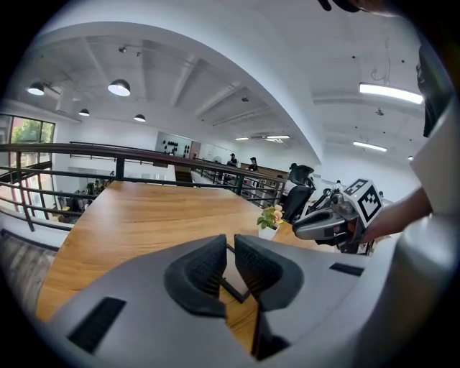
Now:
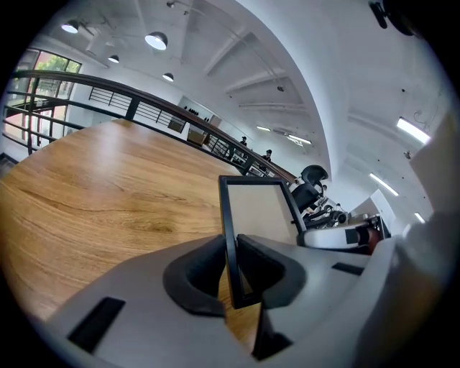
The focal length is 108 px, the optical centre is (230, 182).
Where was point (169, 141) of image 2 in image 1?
[164, 191]
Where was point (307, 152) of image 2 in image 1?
[289, 146]
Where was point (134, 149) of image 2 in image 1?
[142, 215]
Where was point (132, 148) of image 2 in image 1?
[140, 214]
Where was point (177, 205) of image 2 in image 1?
hidden
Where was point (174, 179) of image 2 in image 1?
[187, 231]
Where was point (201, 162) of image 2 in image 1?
[199, 200]
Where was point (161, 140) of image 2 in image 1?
[158, 193]
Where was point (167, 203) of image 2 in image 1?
hidden
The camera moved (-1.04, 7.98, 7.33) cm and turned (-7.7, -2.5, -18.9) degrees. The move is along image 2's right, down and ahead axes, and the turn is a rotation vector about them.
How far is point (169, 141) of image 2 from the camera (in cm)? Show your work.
Match in image 1: (164, 191)
Lens distortion: too large to triangulate
Estimated depth ≈ 58.4 cm
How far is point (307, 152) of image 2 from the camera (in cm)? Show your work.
Match in image 1: (289, 146)
Lens distortion: too large to triangulate
Estimated depth ≈ 444.8 cm
